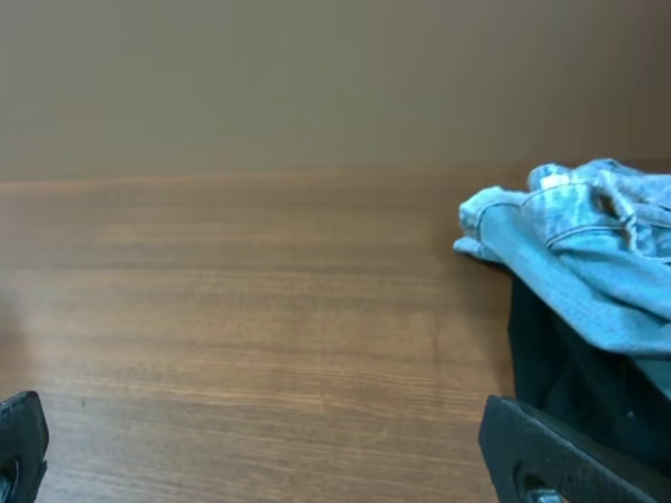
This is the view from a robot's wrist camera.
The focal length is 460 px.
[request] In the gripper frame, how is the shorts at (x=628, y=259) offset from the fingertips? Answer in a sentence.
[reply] It's 208 millimeters to the right, 44 millimeters down and 168 millimeters forward.
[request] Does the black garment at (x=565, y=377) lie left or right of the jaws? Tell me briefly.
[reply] My answer: right.
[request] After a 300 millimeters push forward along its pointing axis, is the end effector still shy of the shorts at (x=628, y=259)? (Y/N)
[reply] N.
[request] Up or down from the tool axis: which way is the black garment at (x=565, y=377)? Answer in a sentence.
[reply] The gripper should go down.
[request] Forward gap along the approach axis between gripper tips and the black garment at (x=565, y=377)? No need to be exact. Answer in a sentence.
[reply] It's 150 millimeters.
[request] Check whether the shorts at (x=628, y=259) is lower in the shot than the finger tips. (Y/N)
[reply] N.
